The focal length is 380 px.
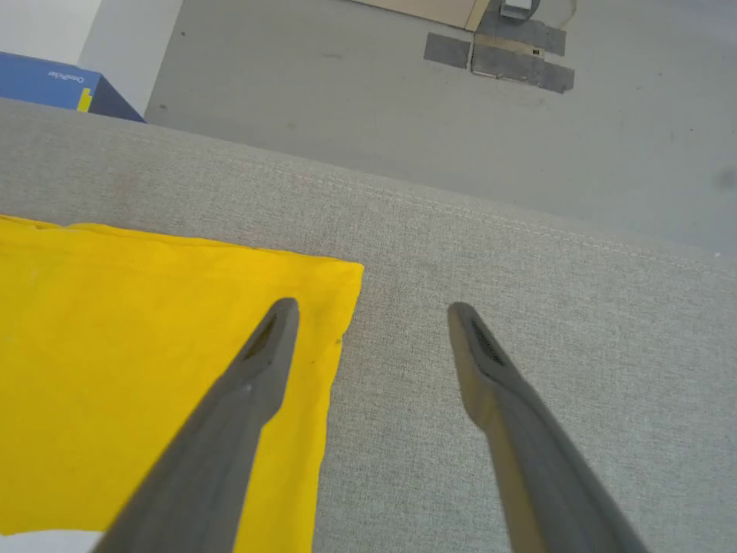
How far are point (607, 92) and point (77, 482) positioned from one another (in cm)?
79.3

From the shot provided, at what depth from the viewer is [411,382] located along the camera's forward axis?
18.6cm

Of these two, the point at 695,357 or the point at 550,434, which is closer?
the point at 550,434

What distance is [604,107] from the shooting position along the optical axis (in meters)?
0.611

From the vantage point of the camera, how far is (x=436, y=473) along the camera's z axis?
0.181m

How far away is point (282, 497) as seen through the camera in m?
0.169

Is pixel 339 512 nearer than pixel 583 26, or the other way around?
pixel 339 512

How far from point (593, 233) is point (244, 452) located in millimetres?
216

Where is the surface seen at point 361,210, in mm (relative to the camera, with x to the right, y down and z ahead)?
(-3, -35, 201)

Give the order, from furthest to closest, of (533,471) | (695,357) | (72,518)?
(695,357), (72,518), (533,471)

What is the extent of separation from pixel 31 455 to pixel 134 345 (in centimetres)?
6.5

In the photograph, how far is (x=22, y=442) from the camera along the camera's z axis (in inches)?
6.30

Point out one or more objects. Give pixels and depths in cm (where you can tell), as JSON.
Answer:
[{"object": "blue box", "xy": [33, 81]}, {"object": "garment", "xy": [97, 361], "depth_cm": 17.0}, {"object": "white panel", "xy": [12, 23], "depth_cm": 39.7}]

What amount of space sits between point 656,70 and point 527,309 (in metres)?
0.687

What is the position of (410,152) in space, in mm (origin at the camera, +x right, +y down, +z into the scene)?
(68, -197, 603)

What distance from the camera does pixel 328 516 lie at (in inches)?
6.80

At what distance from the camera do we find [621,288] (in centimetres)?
21.1

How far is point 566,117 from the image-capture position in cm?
61.4
